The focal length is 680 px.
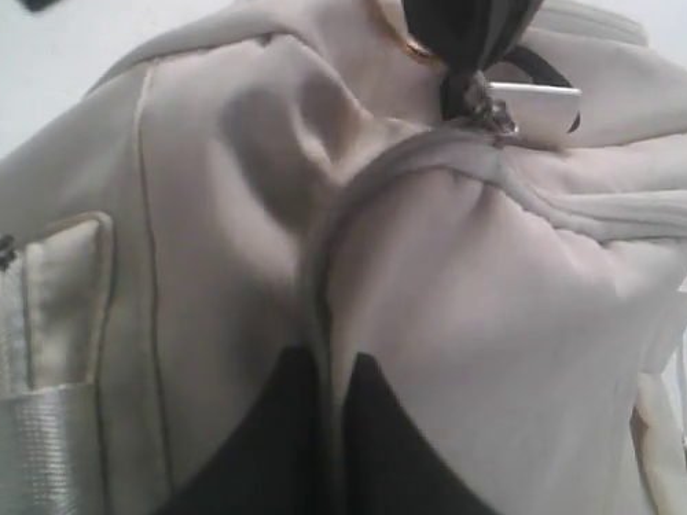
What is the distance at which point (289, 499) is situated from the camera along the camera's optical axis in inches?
2.96

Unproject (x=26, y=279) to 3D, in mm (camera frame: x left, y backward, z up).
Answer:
(59, -126, -4)

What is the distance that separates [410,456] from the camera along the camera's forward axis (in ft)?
0.280

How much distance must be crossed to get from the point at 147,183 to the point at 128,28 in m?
0.249

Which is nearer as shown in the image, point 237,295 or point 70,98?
point 237,295

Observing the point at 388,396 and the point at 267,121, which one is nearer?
the point at 388,396

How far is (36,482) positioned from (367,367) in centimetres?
5.9

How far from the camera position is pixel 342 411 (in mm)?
98

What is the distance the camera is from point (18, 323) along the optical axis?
12.3cm

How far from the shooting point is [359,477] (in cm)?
8.2

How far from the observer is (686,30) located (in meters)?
0.700

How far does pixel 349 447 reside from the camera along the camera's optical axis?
91 millimetres

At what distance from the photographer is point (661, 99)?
23.9 centimetres

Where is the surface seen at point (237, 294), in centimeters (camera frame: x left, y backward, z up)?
(2.1, -13.3, -0.7)

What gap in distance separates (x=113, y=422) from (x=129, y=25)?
28.2 cm

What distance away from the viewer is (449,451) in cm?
17.6

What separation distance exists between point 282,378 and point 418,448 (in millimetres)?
26

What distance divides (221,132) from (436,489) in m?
0.089

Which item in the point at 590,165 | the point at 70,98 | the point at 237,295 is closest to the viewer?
the point at 237,295

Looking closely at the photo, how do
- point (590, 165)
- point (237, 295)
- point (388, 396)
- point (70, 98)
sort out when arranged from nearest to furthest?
point (388, 396)
point (237, 295)
point (590, 165)
point (70, 98)

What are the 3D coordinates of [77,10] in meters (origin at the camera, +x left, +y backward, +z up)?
(0.135, -0.338, 0.126)

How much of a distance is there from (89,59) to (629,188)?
0.258 metres

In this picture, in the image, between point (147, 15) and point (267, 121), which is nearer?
point (267, 121)
